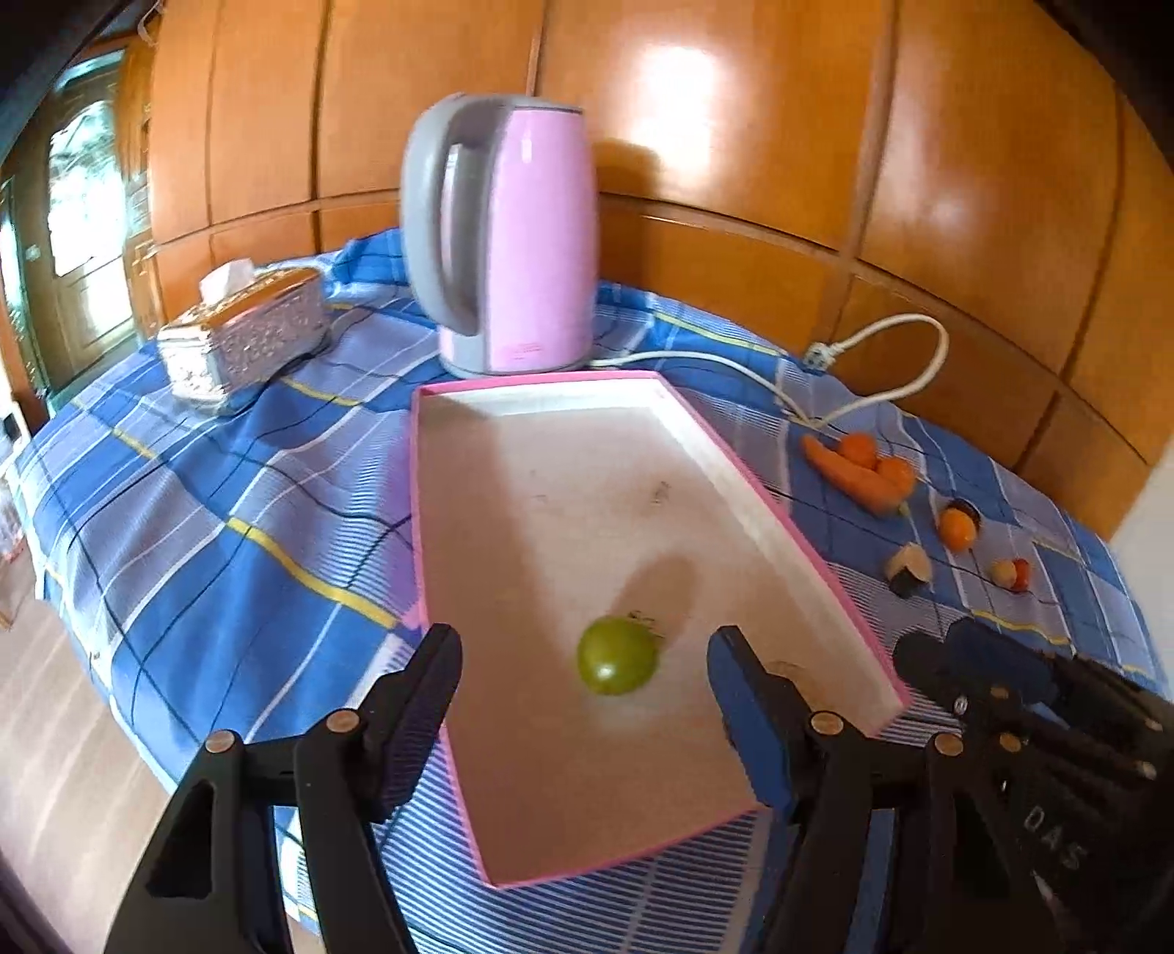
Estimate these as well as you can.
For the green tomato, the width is 33 mm.
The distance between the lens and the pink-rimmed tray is 265 mm.
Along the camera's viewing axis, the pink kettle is 272 mm out.
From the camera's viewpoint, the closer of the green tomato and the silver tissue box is the green tomato.
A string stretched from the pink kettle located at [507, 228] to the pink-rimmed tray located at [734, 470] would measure 229 mm.
